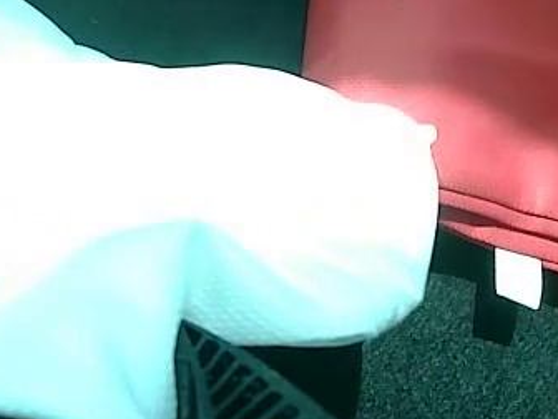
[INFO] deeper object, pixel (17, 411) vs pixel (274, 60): pixel (274, 60)
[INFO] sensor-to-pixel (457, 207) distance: 221 mm
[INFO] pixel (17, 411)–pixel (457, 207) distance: 150 mm
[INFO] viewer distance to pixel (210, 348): 123 mm
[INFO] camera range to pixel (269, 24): 241 mm
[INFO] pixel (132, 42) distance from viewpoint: 229 mm
